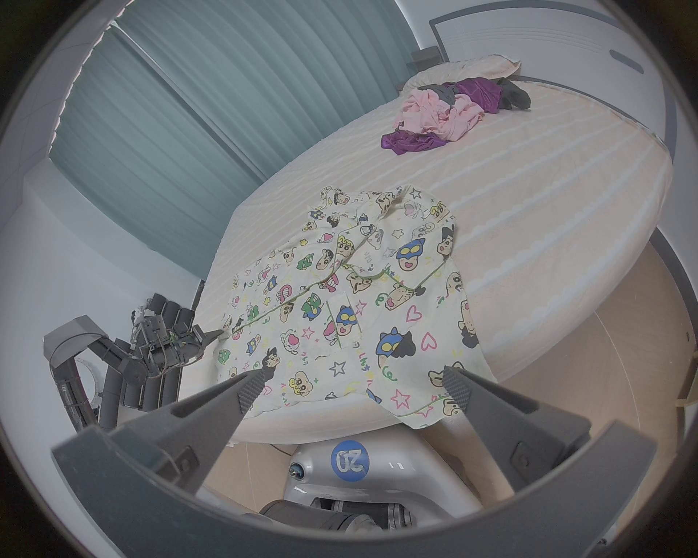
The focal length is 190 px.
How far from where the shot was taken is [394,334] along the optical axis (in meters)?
0.239

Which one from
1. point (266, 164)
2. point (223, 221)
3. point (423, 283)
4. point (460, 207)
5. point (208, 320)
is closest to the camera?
point (423, 283)

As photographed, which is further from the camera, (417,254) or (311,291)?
(311,291)

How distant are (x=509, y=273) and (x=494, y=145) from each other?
364 mm

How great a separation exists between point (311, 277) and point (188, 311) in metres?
2.325

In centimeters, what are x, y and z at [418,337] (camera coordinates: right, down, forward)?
(8.8, 7.2, 22.3)

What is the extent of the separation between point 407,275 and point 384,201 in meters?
0.178

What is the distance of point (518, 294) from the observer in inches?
7.40

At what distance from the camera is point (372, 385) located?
22.2cm

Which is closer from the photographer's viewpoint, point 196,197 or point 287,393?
point 287,393

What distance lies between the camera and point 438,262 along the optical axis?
0.846ft

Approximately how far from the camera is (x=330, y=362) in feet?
0.893

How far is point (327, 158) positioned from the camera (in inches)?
31.10

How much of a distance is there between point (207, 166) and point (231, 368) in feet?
5.793

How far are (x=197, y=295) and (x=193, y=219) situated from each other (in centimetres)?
100.8

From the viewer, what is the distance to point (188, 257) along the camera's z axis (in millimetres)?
1864

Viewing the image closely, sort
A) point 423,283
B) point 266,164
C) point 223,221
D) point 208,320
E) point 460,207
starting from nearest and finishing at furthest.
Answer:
point 423,283 < point 460,207 < point 208,320 < point 266,164 < point 223,221

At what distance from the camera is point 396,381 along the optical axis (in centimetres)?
21.3

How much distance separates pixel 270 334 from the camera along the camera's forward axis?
0.372 m

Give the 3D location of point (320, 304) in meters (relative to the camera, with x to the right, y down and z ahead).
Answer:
(-0.051, 0.045, 0.339)

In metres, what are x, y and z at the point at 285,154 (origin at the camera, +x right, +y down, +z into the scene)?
(-0.543, -1.066, 1.379)

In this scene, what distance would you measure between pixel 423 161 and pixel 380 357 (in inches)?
18.54

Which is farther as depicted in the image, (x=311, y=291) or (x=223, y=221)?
(x=223, y=221)
